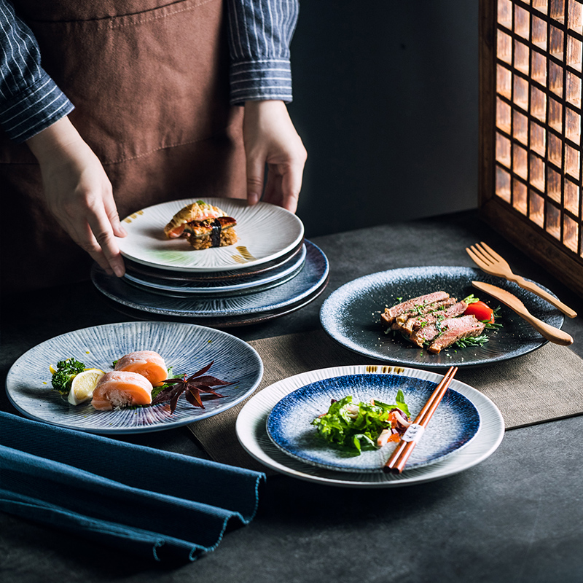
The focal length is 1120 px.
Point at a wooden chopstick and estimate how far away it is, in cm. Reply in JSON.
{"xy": [419, 420], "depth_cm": 103.5}
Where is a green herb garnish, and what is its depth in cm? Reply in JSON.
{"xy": [357, 423], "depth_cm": 102.2}
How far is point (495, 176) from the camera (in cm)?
153.8
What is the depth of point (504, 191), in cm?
153.9
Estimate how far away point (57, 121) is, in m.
1.340
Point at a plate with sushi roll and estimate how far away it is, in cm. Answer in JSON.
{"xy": [132, 376], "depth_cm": 111.9}
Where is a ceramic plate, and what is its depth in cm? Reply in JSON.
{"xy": [342, 479], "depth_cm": 98.6}
